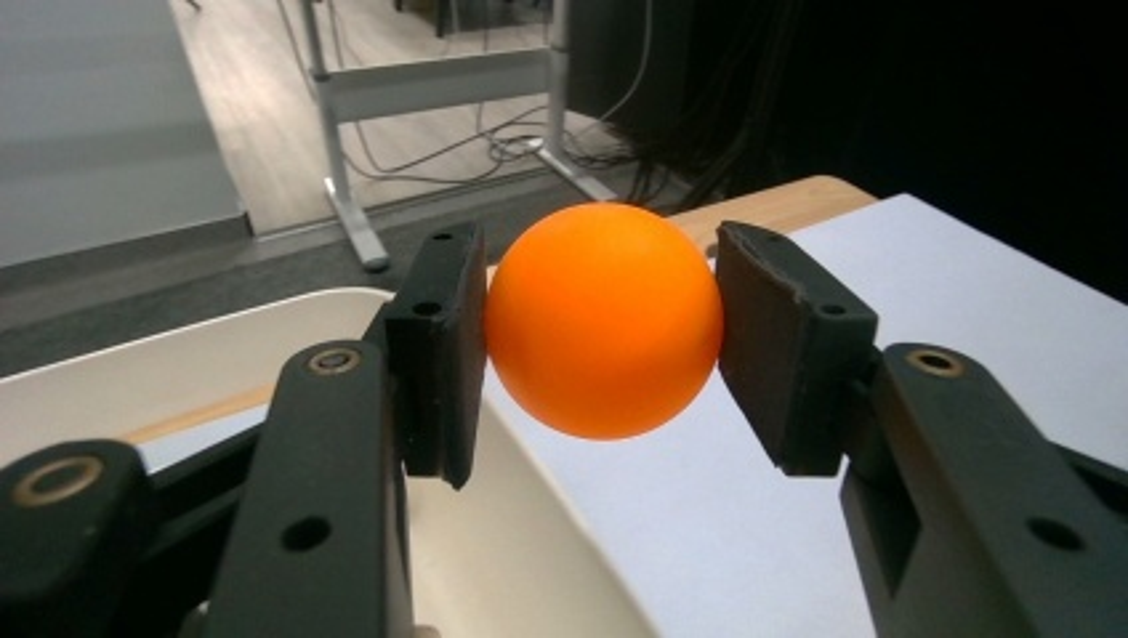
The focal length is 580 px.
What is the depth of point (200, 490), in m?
0.073
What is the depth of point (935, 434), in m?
0.064
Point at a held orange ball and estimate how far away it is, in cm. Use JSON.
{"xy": [602, 320], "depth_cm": 10.1}
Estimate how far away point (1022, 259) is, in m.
0.566
